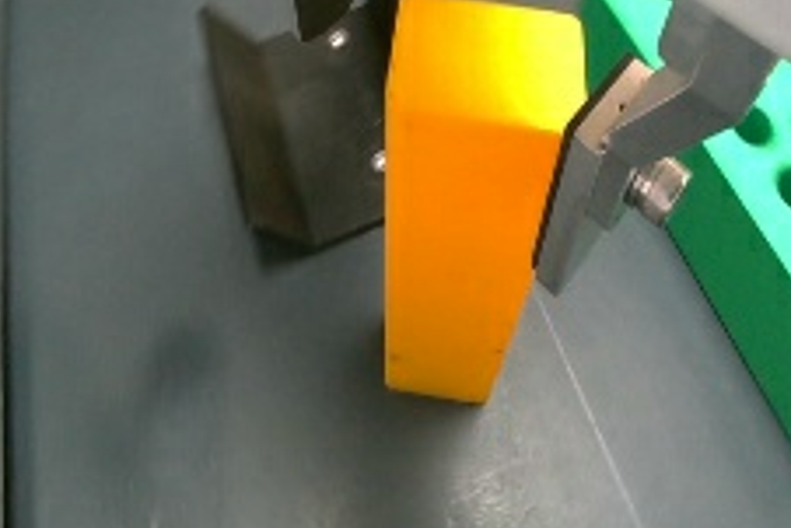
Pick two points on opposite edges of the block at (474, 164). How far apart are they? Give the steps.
Real span ~ 14.8 cm
Edge pixels: (441, 398), (497, 3)
Apparent span = sqrt((497 - 441)**2 + (398 - 3)**2) = 399 px
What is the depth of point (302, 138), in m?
0.310
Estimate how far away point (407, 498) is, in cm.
23.9
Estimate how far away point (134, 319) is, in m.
0.270
